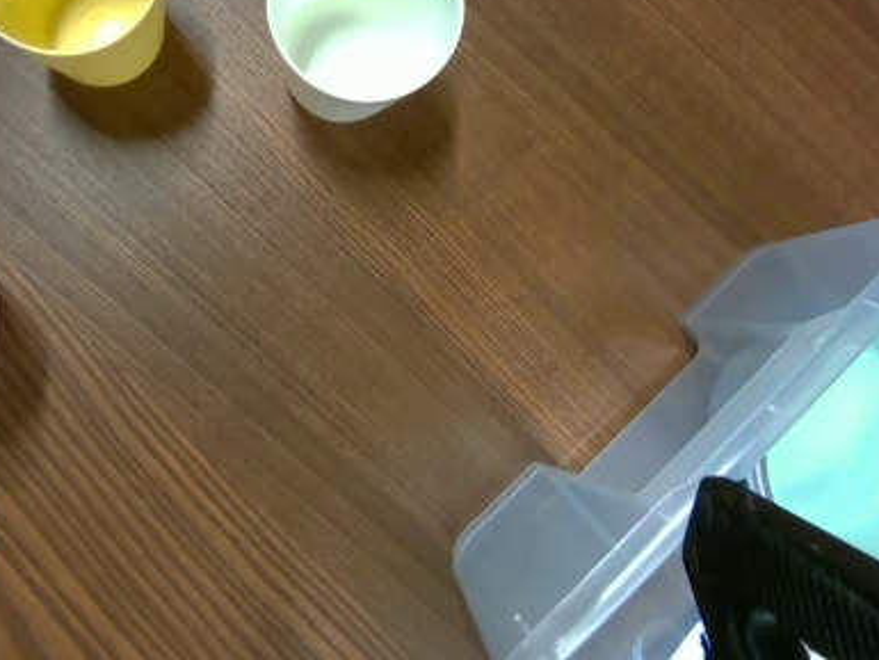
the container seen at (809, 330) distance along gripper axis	15.0 cm.
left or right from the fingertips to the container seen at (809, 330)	Right.
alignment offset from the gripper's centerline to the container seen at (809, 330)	16.8 cm right and 6.7 cm down.
